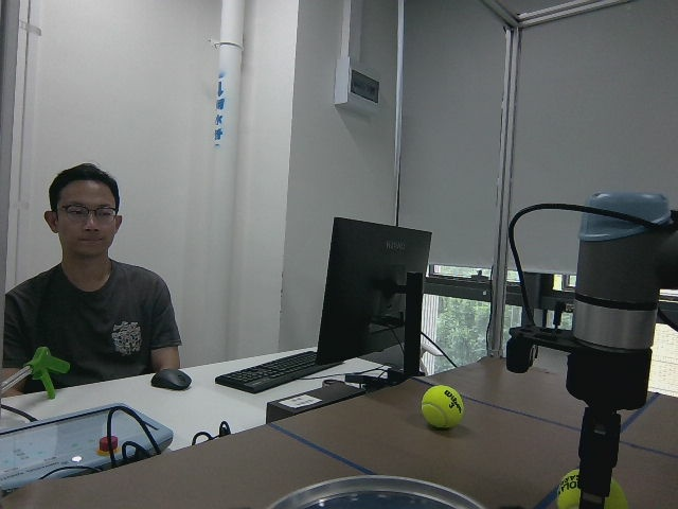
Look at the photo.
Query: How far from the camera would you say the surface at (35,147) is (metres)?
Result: 2.038 metres
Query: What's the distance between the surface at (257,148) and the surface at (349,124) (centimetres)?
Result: 55.0 centimetres
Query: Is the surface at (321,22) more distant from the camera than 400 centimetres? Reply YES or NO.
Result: NO
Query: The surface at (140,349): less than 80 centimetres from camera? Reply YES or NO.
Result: NO
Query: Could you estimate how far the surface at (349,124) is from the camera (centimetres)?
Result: 273.3 centimetres
